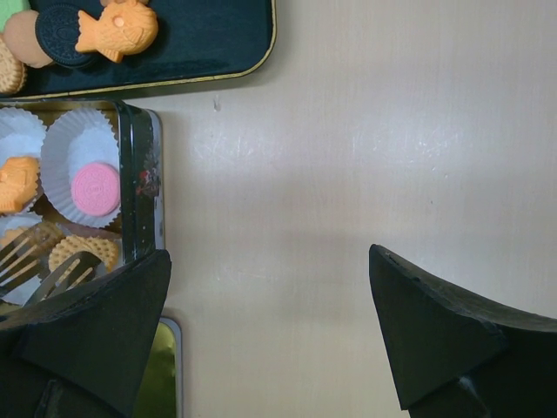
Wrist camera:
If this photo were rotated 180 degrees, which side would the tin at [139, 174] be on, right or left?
Right
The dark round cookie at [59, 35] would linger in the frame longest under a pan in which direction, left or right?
Left
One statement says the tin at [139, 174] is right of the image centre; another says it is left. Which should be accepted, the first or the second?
The second
